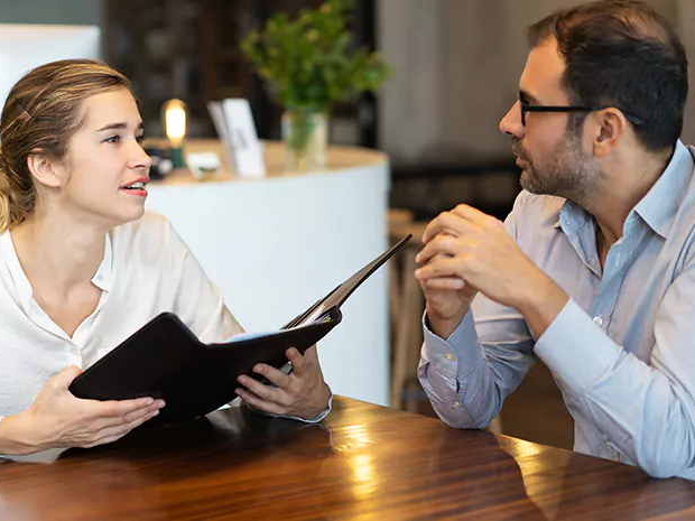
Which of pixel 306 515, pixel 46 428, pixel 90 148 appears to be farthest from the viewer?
pixel 90 148

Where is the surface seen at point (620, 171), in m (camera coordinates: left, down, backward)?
(-0.39, -0.13, -1.68)

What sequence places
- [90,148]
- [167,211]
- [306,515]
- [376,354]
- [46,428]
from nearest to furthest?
[306,515], [46,428], [90,148], [167,211], [376,354]

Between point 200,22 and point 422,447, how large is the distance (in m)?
7.35

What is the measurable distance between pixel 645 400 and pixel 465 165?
234 inches

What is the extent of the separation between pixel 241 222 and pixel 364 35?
16.4ft

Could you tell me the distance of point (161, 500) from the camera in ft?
4.49

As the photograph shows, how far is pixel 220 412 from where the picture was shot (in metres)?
1.81

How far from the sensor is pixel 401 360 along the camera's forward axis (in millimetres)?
4497

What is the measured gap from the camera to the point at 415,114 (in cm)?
801

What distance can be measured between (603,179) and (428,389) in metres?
0.41

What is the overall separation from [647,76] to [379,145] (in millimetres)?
6498

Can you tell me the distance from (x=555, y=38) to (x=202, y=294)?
0.81 m

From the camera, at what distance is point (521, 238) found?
1.88 m

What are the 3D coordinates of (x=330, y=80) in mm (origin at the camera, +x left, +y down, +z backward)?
(63, -648, -4164)

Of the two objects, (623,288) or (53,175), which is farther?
(53,175)

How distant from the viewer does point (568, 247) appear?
5.95ft

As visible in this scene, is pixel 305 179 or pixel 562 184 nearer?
pixel 562 184

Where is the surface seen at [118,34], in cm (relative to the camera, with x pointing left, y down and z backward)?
(171, -169, -860)

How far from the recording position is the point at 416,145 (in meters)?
8.03

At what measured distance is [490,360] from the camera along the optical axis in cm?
186

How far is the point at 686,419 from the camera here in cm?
147

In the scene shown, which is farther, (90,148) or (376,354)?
(376,354)
